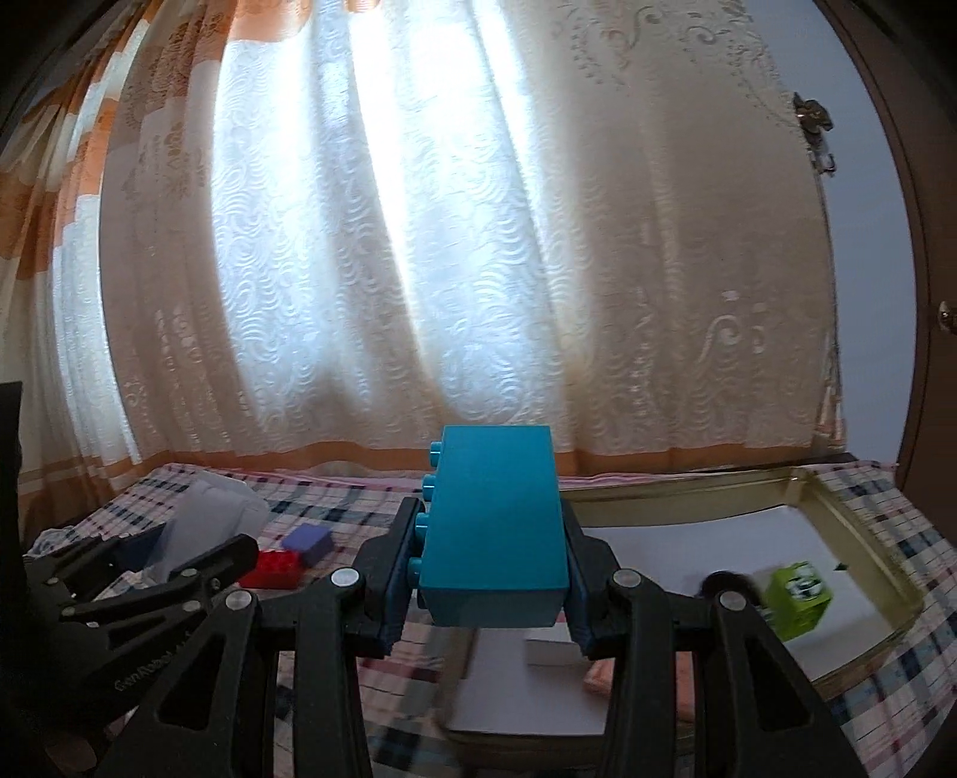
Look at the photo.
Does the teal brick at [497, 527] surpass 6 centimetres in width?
no
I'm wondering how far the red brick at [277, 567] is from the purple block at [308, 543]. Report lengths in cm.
4.0
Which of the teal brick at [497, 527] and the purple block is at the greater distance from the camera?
purple block
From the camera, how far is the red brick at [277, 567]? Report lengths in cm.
25.5
